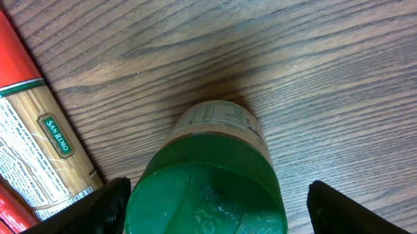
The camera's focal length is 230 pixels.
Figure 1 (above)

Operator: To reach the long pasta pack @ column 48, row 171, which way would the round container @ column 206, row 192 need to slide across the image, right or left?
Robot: left
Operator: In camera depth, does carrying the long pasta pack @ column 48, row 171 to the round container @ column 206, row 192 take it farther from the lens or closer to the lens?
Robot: closer
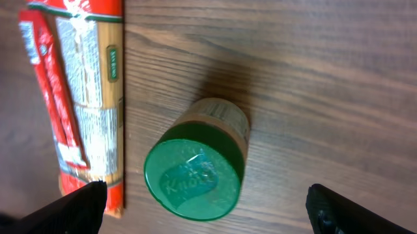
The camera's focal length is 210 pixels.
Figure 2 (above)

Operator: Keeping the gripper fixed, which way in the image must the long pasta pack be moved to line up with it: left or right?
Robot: right
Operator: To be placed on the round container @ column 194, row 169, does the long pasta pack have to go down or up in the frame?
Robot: down
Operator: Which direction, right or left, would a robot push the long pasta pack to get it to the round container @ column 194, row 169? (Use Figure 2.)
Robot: right
